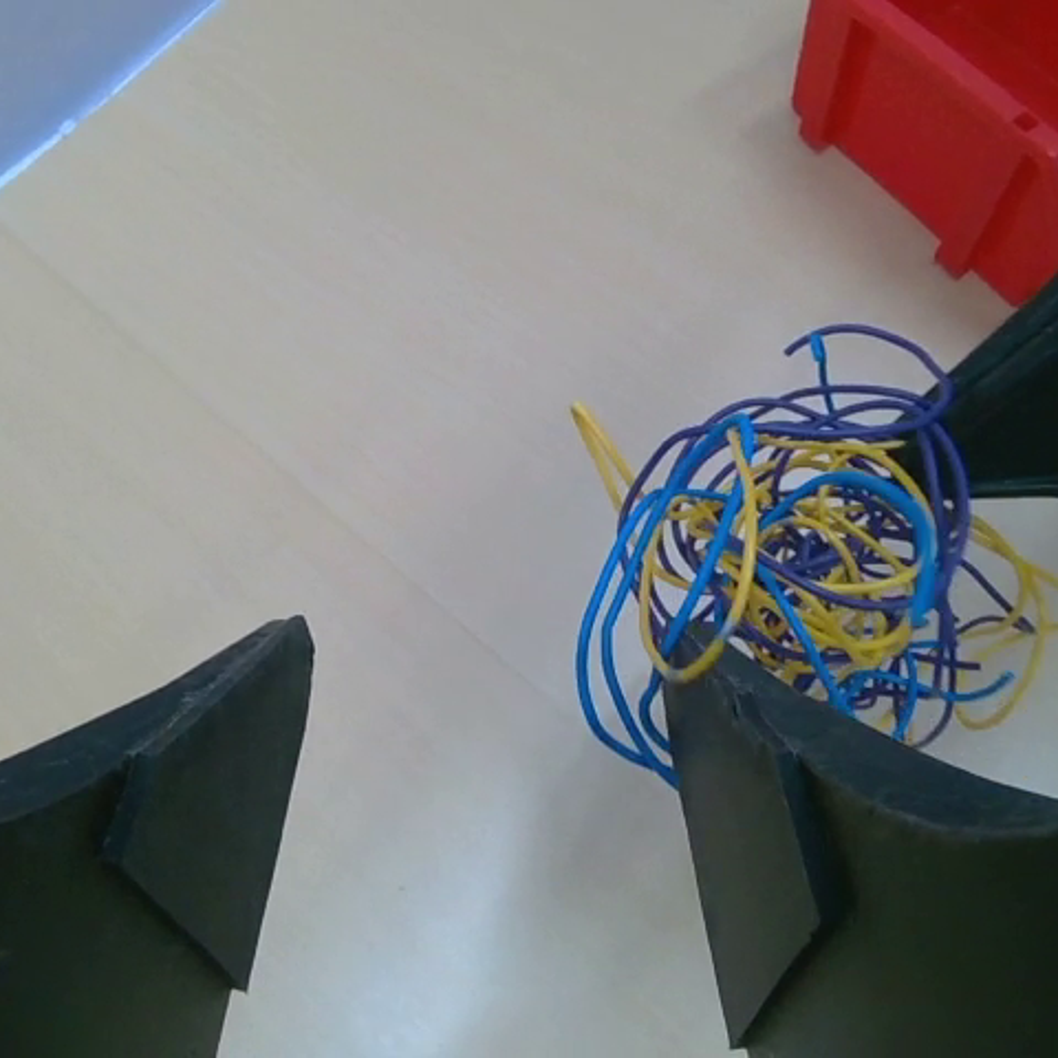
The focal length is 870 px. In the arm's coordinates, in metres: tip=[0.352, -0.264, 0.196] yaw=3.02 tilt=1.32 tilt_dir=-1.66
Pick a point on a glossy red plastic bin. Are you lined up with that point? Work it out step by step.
Glossy red plastic bin: pixel (1008, 120)
Where the gripper would land if lowered vertically: (574, 787)
Error right in the picture ≈ 0.164 m
Error up in the picture ≈ 0.205 m
Picture right, in the arm's axes = (cos(yaw), sin(yaw)) = (cos(3.02), sin(3.02)) = (-0.993, 0.121)
Picture up, in the arm's axes = (-sin(yaw), cos(yaw)) = (-0.121, -0.993)
Move = error right · picture right + error up · picture up = 0.164 · (-0.993, 0.121) + 0.205 · (-0.121, -0.993) = (-0.188, -0.184) m
New position = tip + move = (0.352, -0.264) + (-0.188, -0.184) = (0.164, -0.448) m
Distance to move = √((-0.188)² + (-0.184)²) = 0.263 m
Lined up (within 0.02 m)? 0.263 ≥ 0.02, so no
